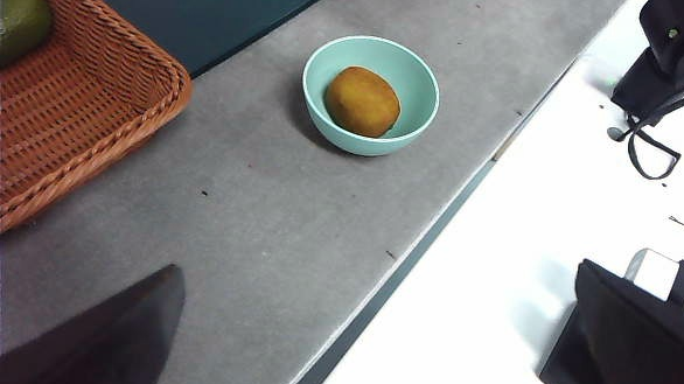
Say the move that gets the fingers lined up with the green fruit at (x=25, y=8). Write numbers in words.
left by twenty-nine centimetres, up by three centimetres

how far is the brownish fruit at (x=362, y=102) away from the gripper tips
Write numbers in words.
thirty-five centimetres

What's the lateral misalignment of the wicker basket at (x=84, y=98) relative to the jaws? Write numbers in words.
left by twenty-five centimetres

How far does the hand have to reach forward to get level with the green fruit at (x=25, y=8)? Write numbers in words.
thirty-three centimetres

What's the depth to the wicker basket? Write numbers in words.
forty-four centimetres

